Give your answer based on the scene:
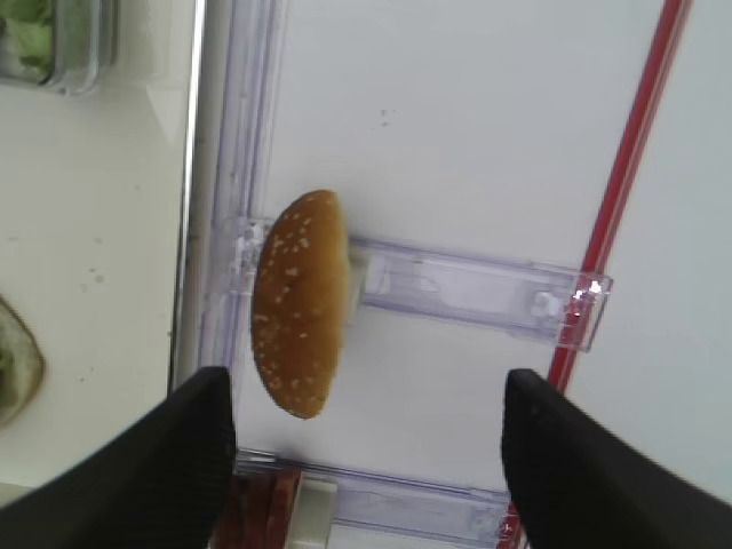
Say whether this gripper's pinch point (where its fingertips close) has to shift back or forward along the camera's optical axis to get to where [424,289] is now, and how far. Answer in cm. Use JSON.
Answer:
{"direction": "forward", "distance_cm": 14.8}

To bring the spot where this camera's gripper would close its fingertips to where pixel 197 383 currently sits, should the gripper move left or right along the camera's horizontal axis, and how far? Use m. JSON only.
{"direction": "left", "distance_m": 0.033}

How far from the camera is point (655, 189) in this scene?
9.81 inches

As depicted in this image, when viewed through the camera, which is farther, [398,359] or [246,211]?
[398,359]

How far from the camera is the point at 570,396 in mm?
282

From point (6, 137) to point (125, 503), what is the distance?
237 millimetres

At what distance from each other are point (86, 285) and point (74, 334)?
0.028 metres

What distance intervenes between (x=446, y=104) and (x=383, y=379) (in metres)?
0.137

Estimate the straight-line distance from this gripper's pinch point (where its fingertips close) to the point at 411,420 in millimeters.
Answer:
179

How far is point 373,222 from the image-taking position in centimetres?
25.8

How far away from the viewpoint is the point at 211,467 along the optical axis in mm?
104

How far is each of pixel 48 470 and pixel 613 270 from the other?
1.016 ft

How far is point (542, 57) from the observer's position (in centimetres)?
23.4

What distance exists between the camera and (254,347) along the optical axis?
8.50 inches

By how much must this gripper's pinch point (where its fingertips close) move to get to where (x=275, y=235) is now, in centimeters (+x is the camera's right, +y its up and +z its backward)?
(-3.5, 4.1, -8.7)

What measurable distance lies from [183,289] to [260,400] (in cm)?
7.0

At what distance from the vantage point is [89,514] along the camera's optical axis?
67 millimetres

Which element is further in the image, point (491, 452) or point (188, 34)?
point (491, 452)

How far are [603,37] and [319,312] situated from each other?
0.535ft

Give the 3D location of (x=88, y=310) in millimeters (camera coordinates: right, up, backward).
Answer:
(-137, -26, -274)

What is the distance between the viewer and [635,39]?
23.1 centimetres

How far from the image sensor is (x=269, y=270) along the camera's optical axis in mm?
200

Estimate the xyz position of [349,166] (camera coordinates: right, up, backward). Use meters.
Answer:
(-0.009, 0.041, -0.251)

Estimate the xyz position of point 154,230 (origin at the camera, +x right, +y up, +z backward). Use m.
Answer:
(-0.100, 0.012, -0.261)

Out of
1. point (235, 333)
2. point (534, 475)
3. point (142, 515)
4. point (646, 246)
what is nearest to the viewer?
point (142, 515)

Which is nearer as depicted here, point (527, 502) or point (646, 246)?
point (527, 502)

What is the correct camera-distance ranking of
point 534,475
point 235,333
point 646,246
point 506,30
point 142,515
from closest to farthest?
1. point 142,515
2. point 534,475
3. point 506,30
4. point 646,246
5. point 235,333
